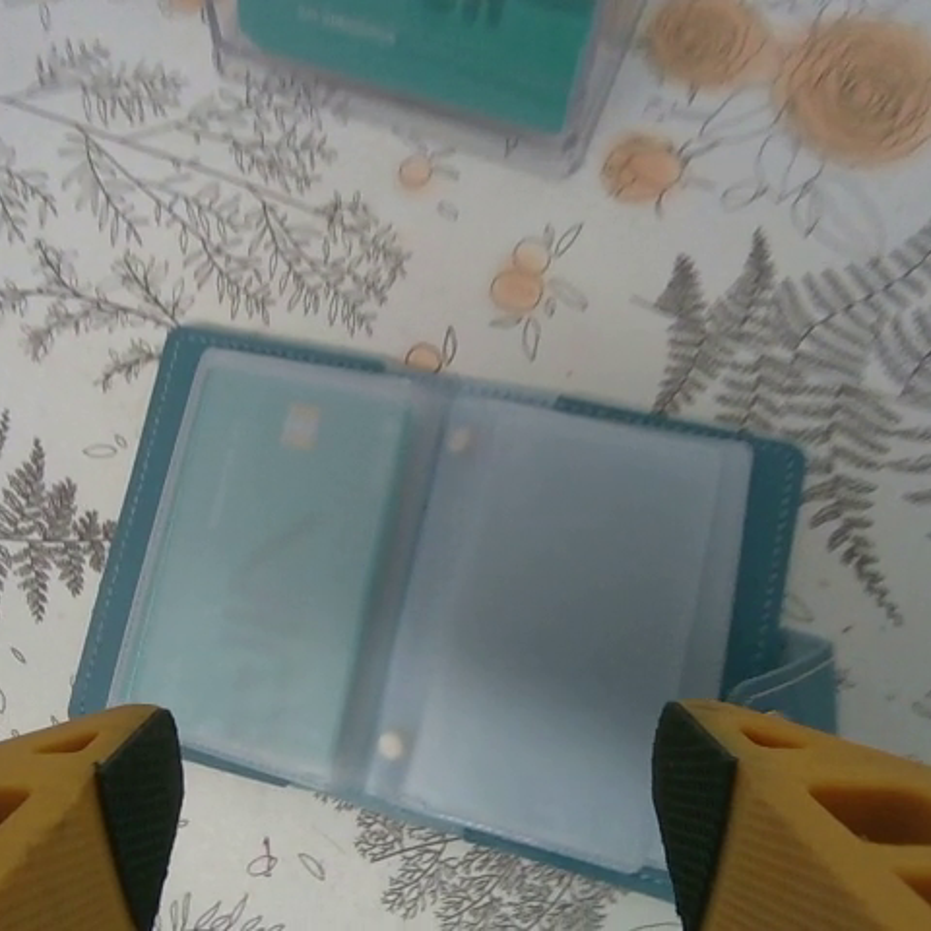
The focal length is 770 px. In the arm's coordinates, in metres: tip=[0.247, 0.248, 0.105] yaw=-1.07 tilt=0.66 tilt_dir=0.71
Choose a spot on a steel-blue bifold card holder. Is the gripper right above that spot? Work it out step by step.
Steel-blue bifold card holder: pixel (414, 596)
Going straight down, the gripper lands at: (476, 677)
Offset right in the picture: about -0.014 m
Offset up in the picture: about 0.018 m
Picture right, in the arm's axes = (cos(yaw), sin(yaw)) = (cos(-1.07), sin(-1.07)) = (0.480, -0.877)
Picture up, in the arm's axes = (-sin(yaw), cos(yaw)) = (0.877, 0.480)
Move = offset right * picture right + offset up * picture up = -0.014 * (0.480, -0.877) + 0.018 * (0.877, 0.480) = (0.009, 0.021) m
Goal = tip + move = (0.247, 0.248) + (0.009, 0.021) = (0.256, 0.269) m
Length of the move = sqrt(0.009^2 + 0.021^2) = 0.023 m
Lined up (within 0.02 m)? 0.023 >= 0.02, so no
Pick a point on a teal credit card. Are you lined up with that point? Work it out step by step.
Teal credit card: pixel (495, 59)
Going straight down, the gripper lands at: (476, 677)
Offset right in the picture: about 0.009 m
Offset up in the picture: about 0.142 m
Picture right, in the arm's axes = (cos(yaw), sin(yaw)) = (cos(-1.07), sin(-1.07)) = (0.480, -0.877)
Picture up, in the arm's axes = (-sin(yaw), cos(yaw)) = (0.877, 0.480)
Move = offset right * picture right + offset up * picture up = 0.009 * (0.480, -0.877) + 0.142 * (0.877, 0.480) = (0.129, 0.060) m
Goal = tip + move = (0.247, 0.248) + (0.129, 0.060) = (0.376, 0.308) m
Length of the move = sqrt(0.129^2 + 0.060^2) = 0.142 m
Lined up (within 0.02 m)? 0.142 >= 0.02, so no
